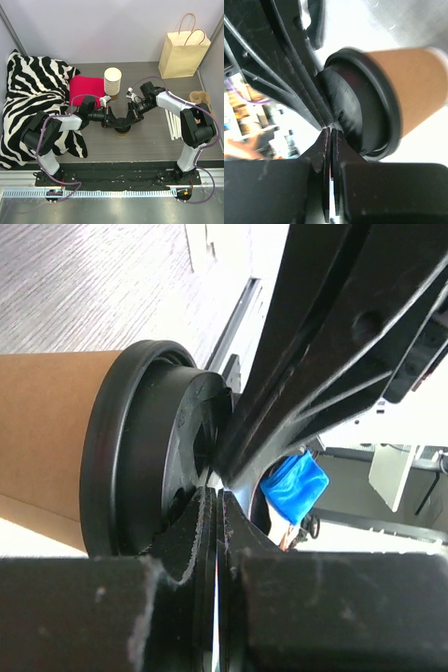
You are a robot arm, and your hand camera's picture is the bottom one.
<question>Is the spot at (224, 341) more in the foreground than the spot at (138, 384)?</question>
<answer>no</answer>
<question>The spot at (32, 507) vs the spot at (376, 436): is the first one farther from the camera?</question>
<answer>no</answer>
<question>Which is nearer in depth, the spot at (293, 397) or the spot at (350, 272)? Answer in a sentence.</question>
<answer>The spot at (350, 272) is closer.</answer>
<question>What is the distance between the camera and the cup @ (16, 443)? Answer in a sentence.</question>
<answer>Its depth is about 0.108m.</answer>
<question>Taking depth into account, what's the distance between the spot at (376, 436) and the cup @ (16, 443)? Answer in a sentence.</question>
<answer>They're about 0.380m apart.</answer>
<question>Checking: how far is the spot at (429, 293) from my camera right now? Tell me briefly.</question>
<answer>0.112m.</answer>
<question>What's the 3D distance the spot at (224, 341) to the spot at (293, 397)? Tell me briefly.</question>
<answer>About 0.412m, straight-line.</answer>
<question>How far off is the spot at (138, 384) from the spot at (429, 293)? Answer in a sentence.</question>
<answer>It's about 0.093m.</answer>
